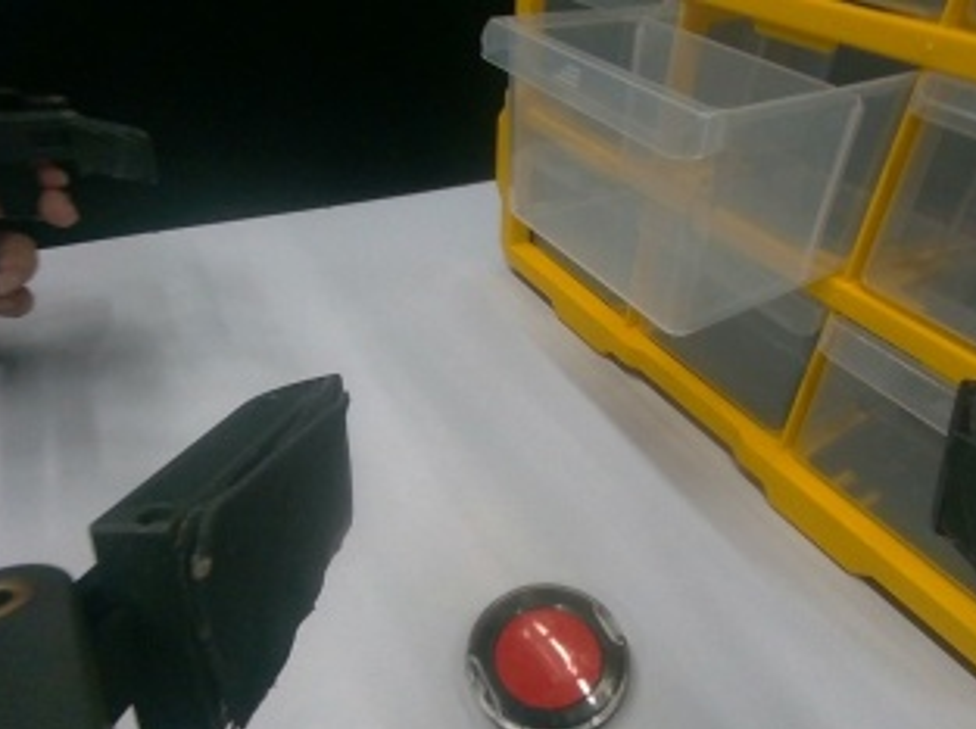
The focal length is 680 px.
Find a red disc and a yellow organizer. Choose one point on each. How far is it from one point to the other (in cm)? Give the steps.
Red disc: at (547, 649), depth ≈ 25.6 cm
Yellow organizer: at (896, 350), depth ≈ 26.3 cm
Difference in the image plane ≈ 17.7 cm
Depth difference = 26.3 - 25.6 = 0.7 cm
Straight-line distance = sqrt(difference in the image plane^2 + depth difference^2) = sqrt(17.7^2 + 0.7^2) = 17.7 cm
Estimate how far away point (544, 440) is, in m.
0.358
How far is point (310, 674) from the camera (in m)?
0.249
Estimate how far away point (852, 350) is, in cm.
27.3
